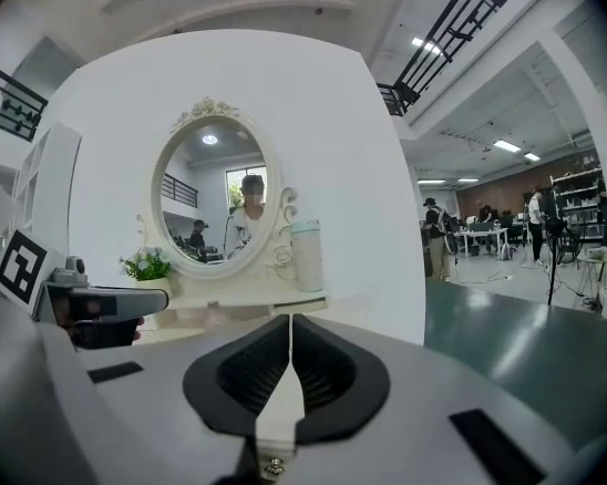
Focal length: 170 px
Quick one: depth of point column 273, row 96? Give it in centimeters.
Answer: 53.8
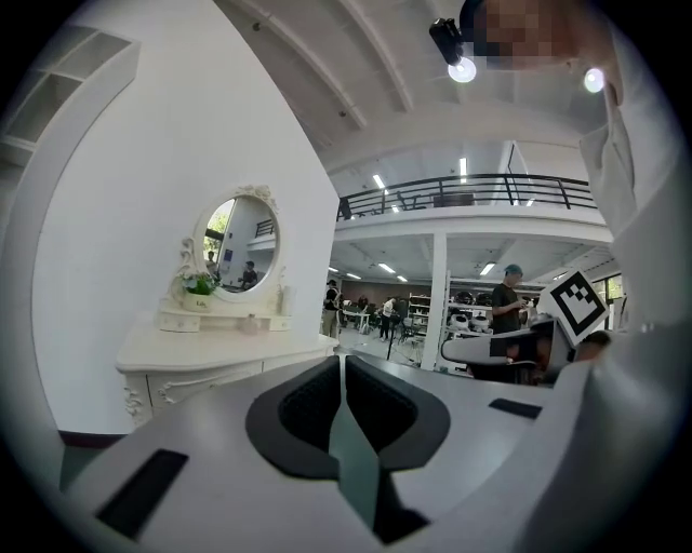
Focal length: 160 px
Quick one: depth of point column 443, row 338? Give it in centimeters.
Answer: 230.6
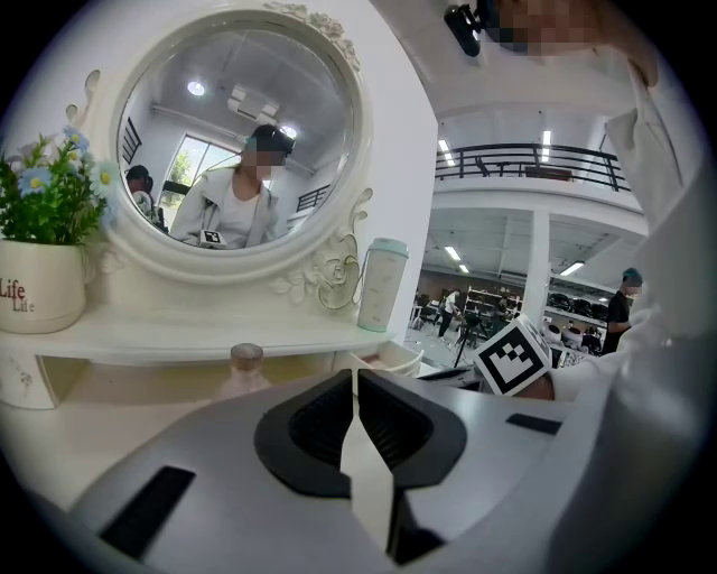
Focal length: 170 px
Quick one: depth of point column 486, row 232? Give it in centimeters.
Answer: 281.8
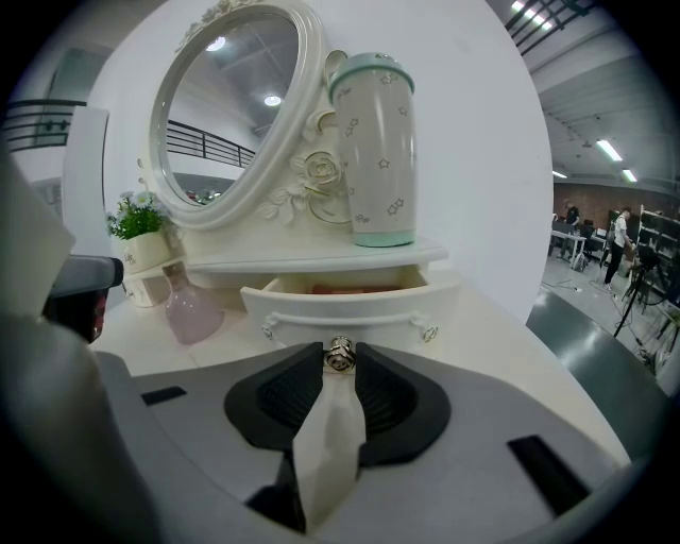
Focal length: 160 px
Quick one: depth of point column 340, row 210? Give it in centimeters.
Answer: 24.0
